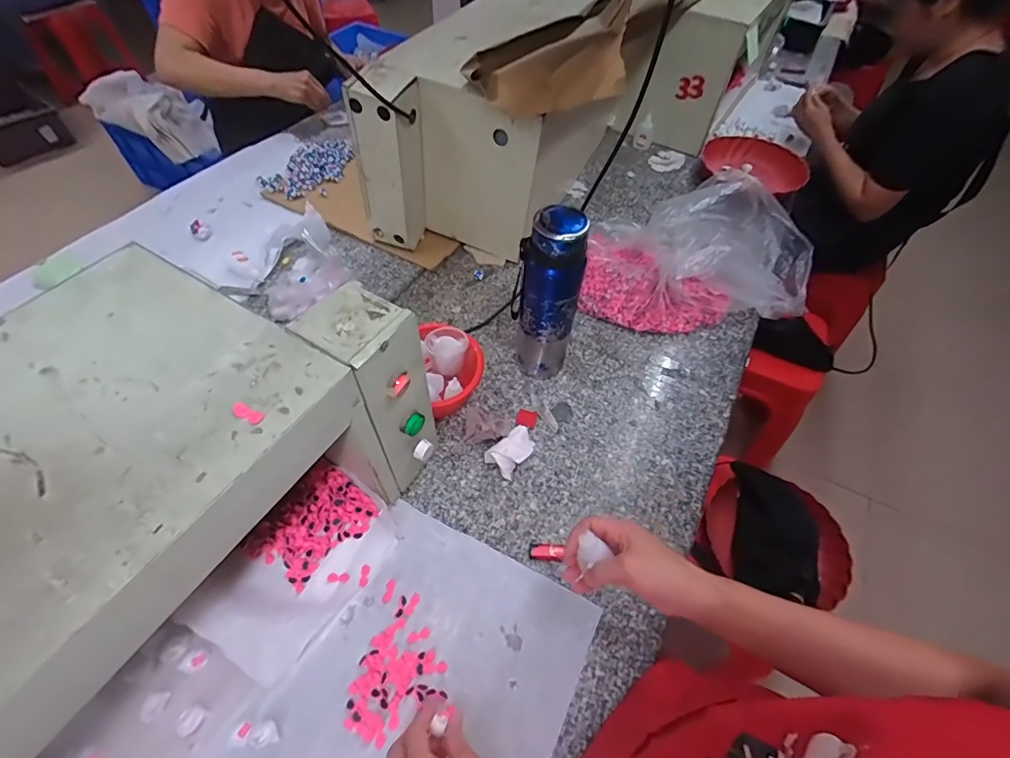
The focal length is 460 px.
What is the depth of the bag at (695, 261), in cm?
83.0
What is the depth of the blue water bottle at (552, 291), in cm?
64.7
